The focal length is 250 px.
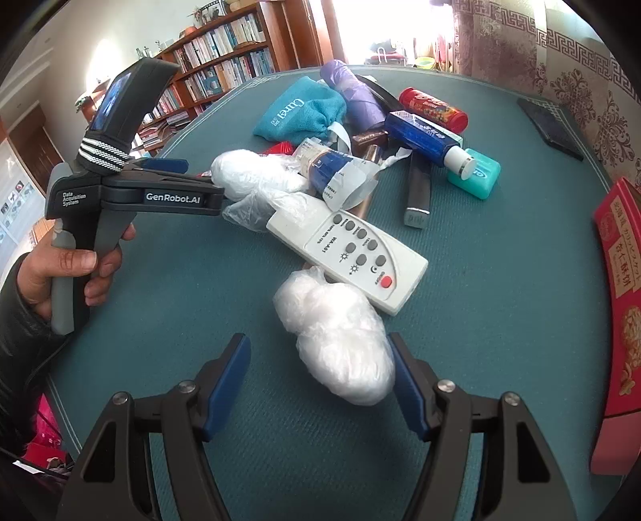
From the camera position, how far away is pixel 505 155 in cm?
18.5

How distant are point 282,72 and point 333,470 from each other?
2.340 feet

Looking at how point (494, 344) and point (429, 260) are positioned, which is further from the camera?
point (429, 260)

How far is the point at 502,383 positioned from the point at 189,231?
27.3cm

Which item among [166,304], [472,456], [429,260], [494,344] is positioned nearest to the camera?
[472,456]

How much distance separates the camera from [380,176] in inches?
7.71

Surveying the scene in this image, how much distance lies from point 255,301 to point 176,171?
18.5 centimetres

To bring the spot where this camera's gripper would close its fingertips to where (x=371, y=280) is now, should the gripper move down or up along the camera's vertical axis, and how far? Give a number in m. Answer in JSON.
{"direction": "up", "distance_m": 0.034}

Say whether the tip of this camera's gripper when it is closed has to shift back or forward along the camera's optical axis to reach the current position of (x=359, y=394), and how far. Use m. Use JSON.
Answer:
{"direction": "back", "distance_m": 0.041}

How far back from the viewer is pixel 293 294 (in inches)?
4.52

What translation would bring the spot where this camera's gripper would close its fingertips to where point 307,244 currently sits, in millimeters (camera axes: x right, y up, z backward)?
(-6, 55, -20)

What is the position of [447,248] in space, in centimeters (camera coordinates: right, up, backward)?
(8.8, 1.8, -14.9)

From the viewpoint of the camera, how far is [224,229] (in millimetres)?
202

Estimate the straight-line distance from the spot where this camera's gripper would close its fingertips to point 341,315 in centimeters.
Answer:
3.4

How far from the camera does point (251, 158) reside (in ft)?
0.504

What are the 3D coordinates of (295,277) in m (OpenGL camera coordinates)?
(-0.010, -0.001, -0.123)

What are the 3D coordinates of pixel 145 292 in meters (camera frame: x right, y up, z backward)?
(-0.155, -0.016, -0.186)

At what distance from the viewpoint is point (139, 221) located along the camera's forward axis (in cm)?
25.3

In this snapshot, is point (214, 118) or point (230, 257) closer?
point (230, 257)

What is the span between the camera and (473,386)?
0.104 meters

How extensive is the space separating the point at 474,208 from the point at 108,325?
34.6 cm

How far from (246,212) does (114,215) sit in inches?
3.79

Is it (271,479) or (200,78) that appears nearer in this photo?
(271,479)

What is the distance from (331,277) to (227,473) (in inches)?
5.24

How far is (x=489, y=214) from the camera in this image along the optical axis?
15.5cm

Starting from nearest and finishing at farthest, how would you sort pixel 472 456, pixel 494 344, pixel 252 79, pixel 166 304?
pixel 472 456, pixel 494 344, pixel 166 304, pixel 252 79

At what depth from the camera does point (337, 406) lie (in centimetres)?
11.6
